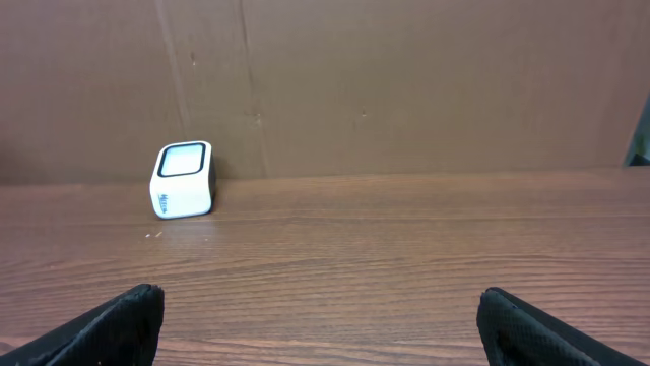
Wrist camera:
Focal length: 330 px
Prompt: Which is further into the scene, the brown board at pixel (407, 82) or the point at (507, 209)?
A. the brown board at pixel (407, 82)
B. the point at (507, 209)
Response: A

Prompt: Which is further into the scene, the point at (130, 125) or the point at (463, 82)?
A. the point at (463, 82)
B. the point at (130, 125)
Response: B

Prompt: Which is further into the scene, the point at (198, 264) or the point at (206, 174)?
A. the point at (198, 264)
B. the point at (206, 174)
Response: B

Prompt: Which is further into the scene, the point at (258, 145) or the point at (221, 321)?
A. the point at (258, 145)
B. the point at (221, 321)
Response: A

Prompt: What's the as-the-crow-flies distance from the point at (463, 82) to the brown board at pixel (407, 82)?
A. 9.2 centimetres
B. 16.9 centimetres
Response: A

